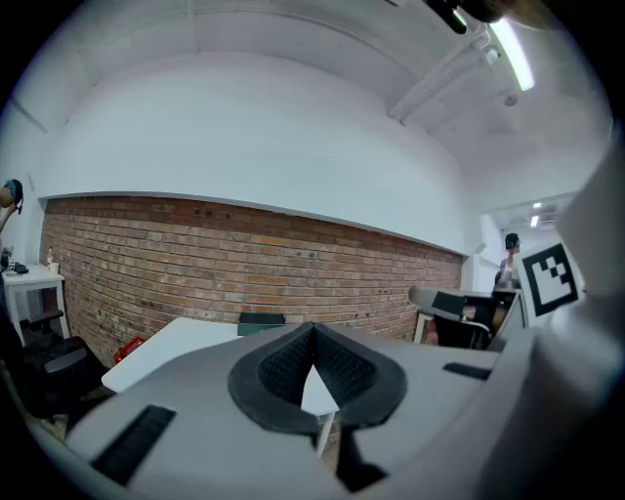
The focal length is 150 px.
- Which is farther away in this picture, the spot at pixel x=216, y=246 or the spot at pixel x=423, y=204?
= spot at pixel x=423, y=204
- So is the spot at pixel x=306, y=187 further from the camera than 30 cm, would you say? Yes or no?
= yes
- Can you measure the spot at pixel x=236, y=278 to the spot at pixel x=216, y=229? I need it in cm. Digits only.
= 31.6
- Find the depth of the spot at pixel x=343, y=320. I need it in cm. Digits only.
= 98.8
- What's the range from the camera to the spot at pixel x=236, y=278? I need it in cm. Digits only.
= 79.0
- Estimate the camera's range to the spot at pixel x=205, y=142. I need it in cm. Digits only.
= 63.3
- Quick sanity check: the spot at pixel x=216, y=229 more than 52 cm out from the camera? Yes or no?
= yes
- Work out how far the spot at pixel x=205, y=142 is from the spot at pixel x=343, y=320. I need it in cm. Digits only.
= 146.3
